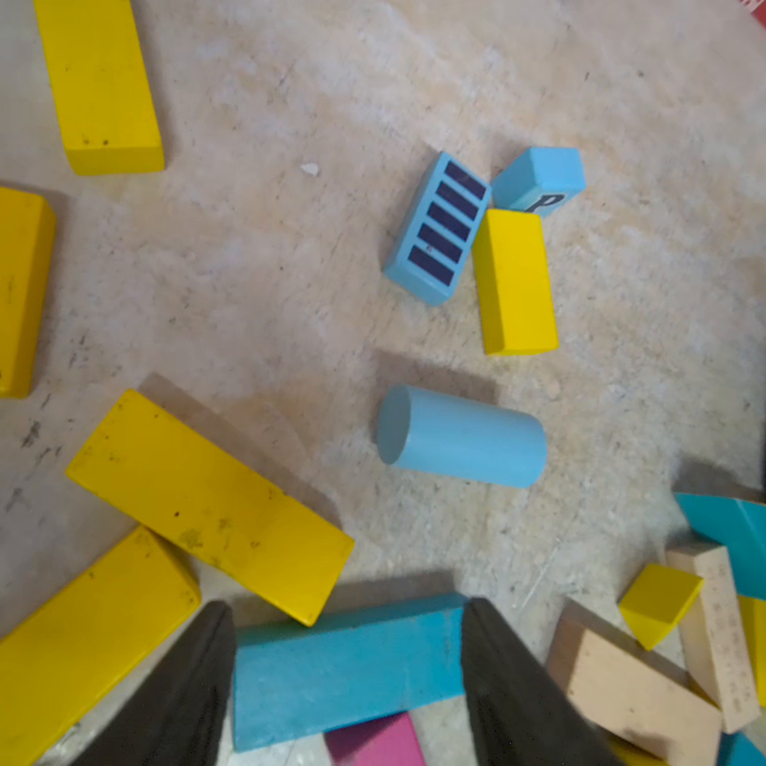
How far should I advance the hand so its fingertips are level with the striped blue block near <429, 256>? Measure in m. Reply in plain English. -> Counting only the direction the gripper points, the striped blue block near <429, 256> is ahead of the jaw tips by 0.118 metres.
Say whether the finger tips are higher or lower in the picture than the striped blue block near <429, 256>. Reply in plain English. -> In the picture, the finger tips appear lower than the striped blue block near <429, 256>.
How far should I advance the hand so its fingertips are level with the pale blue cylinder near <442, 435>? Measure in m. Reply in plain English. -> Counting only the direction the gripper points, the pale blue cylinder near <442, 435> is ahead of the jaw tips by 0.065 metres.
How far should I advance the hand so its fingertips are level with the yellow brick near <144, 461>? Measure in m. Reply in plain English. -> Counting only the direction the gripper points, the yellow brick near <144, 461> is ahead of the jaw tips by 0.045 metres.
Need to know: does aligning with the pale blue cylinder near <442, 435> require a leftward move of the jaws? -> no
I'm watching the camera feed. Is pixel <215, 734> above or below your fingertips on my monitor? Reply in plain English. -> In the picture, pixel <215, 734> is below the fingertips.
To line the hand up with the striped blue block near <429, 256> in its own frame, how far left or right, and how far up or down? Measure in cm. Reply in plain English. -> The sideways and vertical offset from the gripper's axis to the striped blue block near <429, 256> is 3.5 centimetres right and 5.0 centimetres up.
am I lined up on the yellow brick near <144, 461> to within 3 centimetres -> no
